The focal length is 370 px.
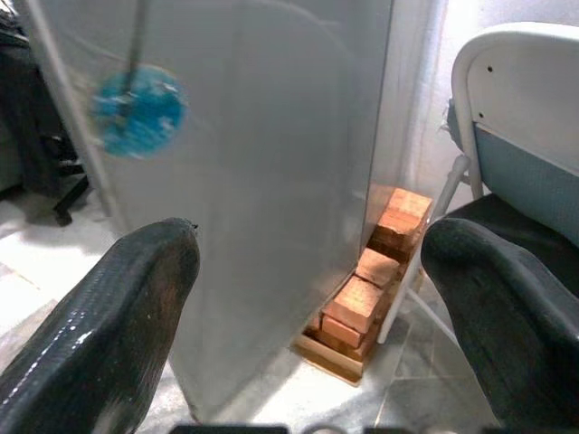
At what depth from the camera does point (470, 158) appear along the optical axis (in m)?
0.617

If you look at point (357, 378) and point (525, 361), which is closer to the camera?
point (525, 361)

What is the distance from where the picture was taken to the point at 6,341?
37.72 inches

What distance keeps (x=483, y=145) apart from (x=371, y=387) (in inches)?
22.81

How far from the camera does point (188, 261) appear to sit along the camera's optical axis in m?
0.093

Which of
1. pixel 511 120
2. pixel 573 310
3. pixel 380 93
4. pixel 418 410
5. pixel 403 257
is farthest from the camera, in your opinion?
pixel 403 257

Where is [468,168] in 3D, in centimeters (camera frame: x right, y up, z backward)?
(31.3, 8.5, -64.1)

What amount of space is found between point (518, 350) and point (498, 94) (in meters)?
0.505

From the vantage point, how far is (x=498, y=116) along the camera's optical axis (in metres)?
0.502

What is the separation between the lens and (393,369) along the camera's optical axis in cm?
86.3

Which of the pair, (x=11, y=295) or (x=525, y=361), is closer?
(x=525, y=361)

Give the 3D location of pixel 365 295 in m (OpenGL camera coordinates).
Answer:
(0.164, -0.174, -0.812)

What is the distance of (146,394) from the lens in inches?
2.86

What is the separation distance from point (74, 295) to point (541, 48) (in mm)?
482

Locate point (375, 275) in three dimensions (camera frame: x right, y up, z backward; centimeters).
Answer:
(19.7, -13.6, -84.8)

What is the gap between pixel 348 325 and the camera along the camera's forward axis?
2.652ft

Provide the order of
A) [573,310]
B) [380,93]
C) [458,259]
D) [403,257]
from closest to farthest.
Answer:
[573,310] < [458,259] < [380,93] < [403,257]

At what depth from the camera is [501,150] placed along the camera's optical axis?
552 mm

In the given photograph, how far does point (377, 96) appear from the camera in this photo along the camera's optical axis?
2.078 feet

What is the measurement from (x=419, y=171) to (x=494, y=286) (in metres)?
1.057

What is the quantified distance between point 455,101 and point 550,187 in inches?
7.23

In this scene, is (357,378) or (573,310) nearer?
(573,310)

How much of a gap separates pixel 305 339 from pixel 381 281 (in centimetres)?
23.2
